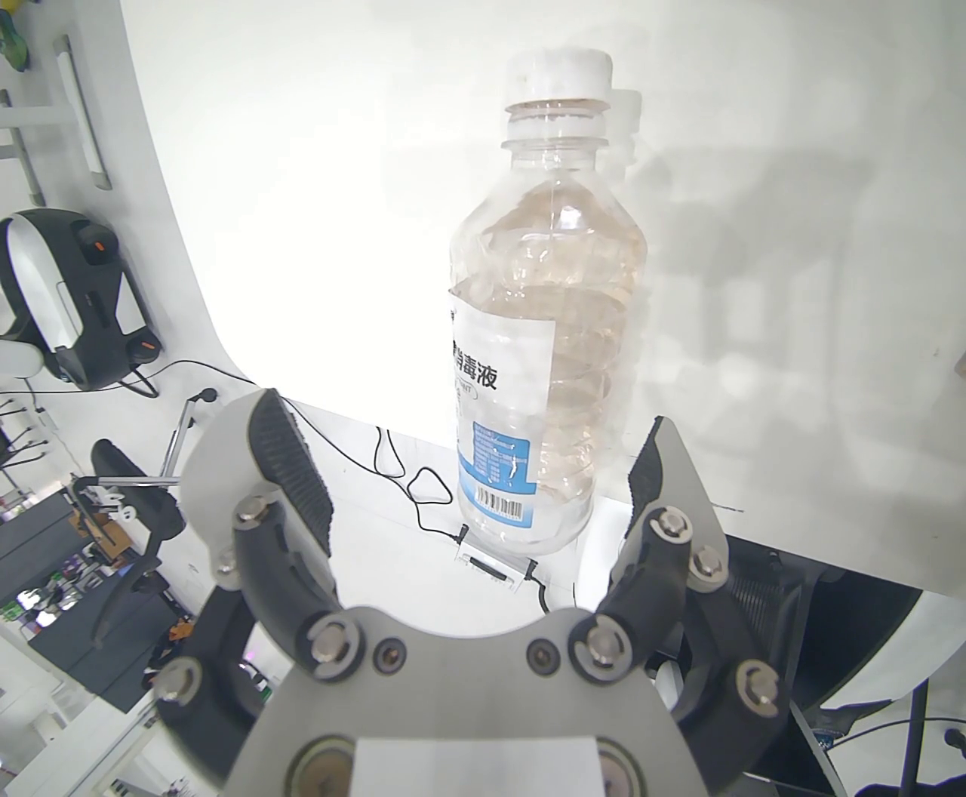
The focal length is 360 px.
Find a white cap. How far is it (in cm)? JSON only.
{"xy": [561, 73], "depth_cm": 7.9}
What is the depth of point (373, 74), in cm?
14.6
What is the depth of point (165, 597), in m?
4.271
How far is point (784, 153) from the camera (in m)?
0.107
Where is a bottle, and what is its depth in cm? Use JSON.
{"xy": [545, 264], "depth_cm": 9.6}
